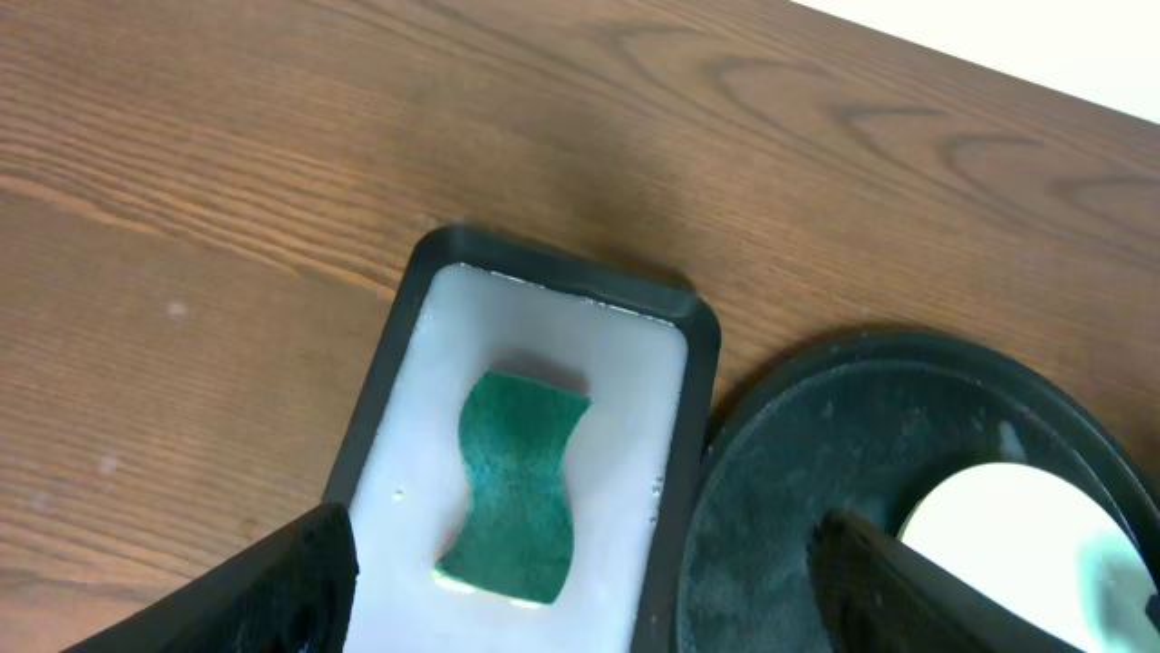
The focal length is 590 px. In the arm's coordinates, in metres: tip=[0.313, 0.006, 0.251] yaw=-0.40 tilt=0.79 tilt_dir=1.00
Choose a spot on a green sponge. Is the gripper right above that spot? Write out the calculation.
Green sponge: at (510, 555)
Where the gripper would land: (504, 526)
Error right in the image ≈ 0.004 m
Error up in the image ≈ -0.015 m
Image right, in the arm's axes = (cos(yaw), sin(yaw)) = (cos(-0.40), sin(-0.40)) = (0.921, -0.389)
Image up, in the arm's axes = (-sin(yaw), cos(yaw)) = (0.389, 0.921)
Move = error right × image right + error up × image up = 0.004 × (0.921, -0.389) + (-0.015) × (0.389, 0.921) = (-0.002, -0.015) m
New position = tip + move = (0.313, 0.006) + (-0.002, -0.015) = (0.311, -0.009) m
Distance to move = √((-0.002)² + (-0.015)²) = 0.015 m
Lined up (within 0.02 m)? 0.015 < 0.02, so yes
